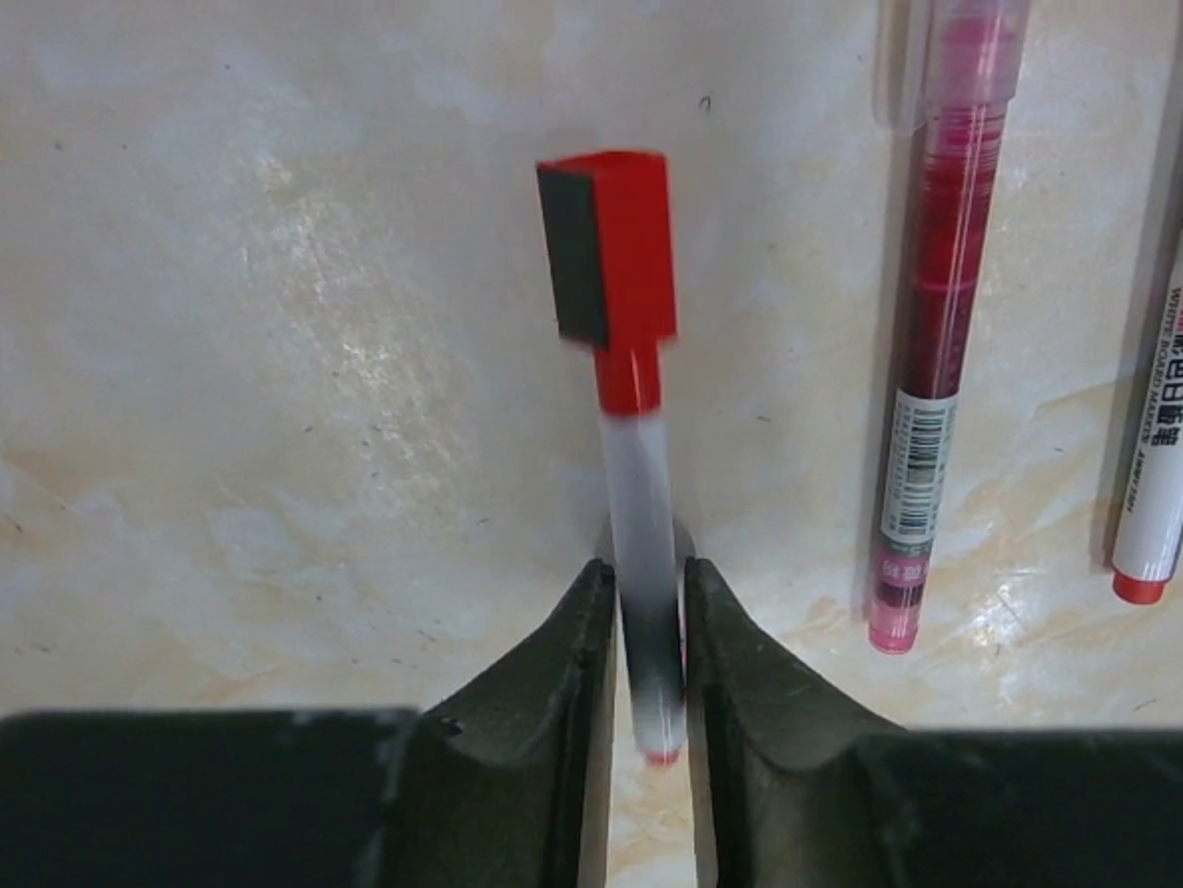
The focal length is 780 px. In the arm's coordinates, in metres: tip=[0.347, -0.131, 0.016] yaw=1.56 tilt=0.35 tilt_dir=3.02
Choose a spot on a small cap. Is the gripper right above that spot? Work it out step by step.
Small cap: at (1132, 589)
Where the gripper would land: (653, 580)
Error right in the picture ≈ 0.094 m
Error up in the picture ≈ -0.005 m
Picture right, in the arm's axes = (cos(yaw), sin(yaw)) = (cos(1.56), sin(1.56)) = (0.011, 1.000)
Picture up, in the arm's axes = (-sin(yaw), cos(yaw)) = (-1.000, 0.011)
Move = error right × picture right + error up × picture up = 0.094 × (0.011, 1.000) + (-0.005) × (-1.000, 0.011) = (0.006, 0.094) m
New position = tip + move = (0.347, -0.131) + (0.006, 0.094) = (0.353, -0.037) m
Distance to move = √(0.006² + 0.094²) = 0.094 m
Lined up (within 0.02 m)? 0.094 ≥ 0.02, so no
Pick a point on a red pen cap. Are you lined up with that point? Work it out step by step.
Red pen cap: at (605, 200)
Where the gripper would land: (653, 580)
Error right in the picture ≈ -0.005 m
Error up in the picture ≈ 0.073 m
Picture right, in the arm's axes = (cos(yaw), sin(yaw)) = (cos(1.56), sin(1.56)) = (0.011, 1.000)
Picture up, in the arm's axes = (-sin(yaw), cos(yaw)) = (-1.000, 0.011)
Move = error right × picture right + error up × picture up = -0.005 × (0.011, 1.000) + 0.073 × (-1.000, 0.011) = (-0.073, -0.004) m
New position = tip + move = (0.347, -0.131) + (-0.073, -0.004) = (0.274, -0.135) m
Distance to move = √((-0.073)² + (-0.004)²) = 0.073 m
Lined up (within 0.02 m)? 0.073 ≥ 0.02, so no
